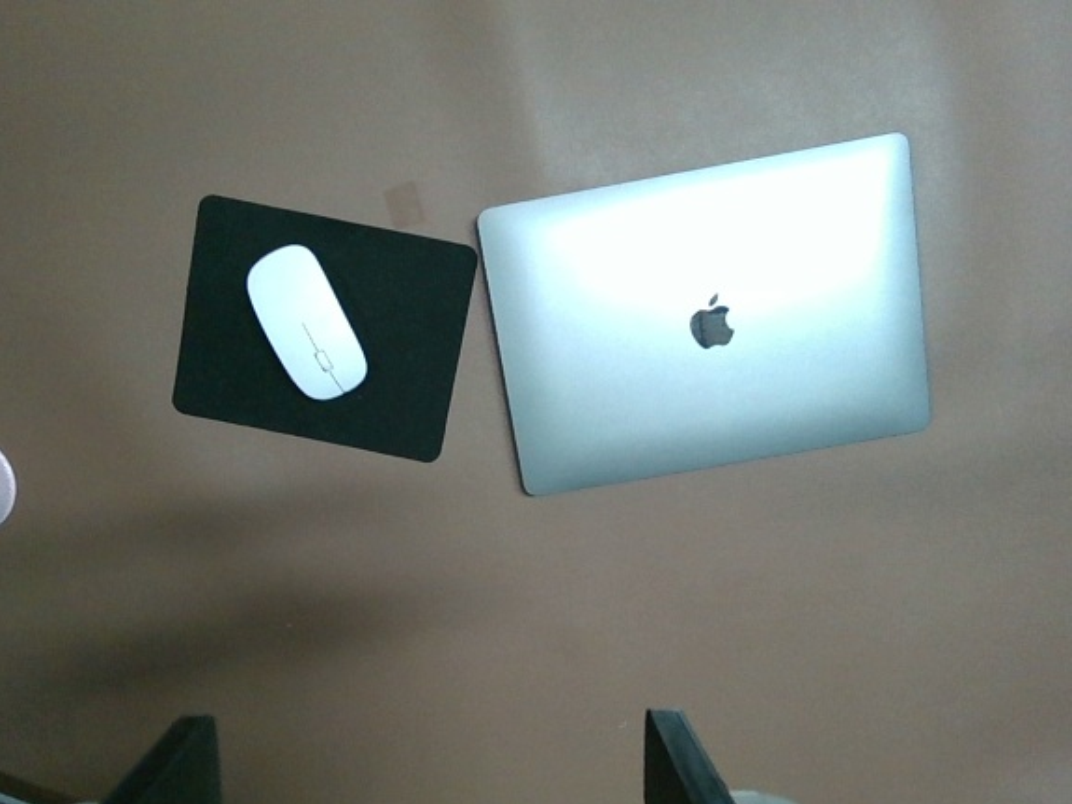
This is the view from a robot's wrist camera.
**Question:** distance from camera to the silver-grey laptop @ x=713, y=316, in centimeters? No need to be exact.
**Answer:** The camera is 52 centimeters from the silver-grey laptop @ x=713, y=316.

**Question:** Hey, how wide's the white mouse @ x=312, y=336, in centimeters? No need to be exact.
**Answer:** About 6 centimeters.

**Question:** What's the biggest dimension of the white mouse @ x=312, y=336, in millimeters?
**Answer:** Somewhere around 110 millimeters.

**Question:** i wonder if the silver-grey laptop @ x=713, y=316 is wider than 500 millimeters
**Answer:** No

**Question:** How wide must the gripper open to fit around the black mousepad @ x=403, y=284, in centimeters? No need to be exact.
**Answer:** It measures about 20 centimeters.

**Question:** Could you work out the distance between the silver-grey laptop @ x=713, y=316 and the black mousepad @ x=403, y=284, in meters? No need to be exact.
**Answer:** I'd say 0.22 meters.

